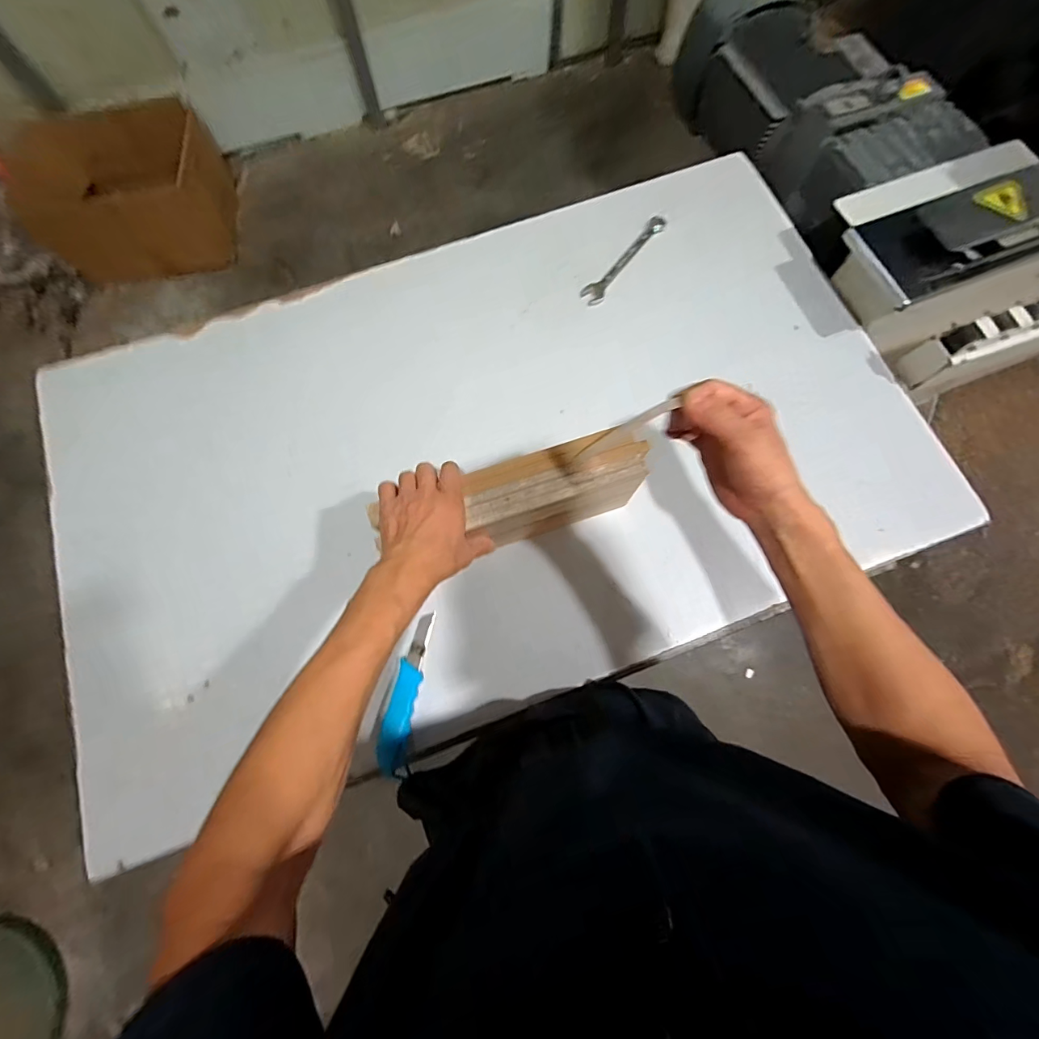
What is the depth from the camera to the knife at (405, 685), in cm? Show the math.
Edges: (423, 614), (394, 778)
Physical span across the line of sight ≈ 20.0 cm
Apparent span = √((423 - 394)² + (778 - 614)²) = 167 px
Focal length ≈ 450 px
Distance from the camera = focal length · physical span / apparent span = 450 · 20.0 / 167 = 53.9 cm
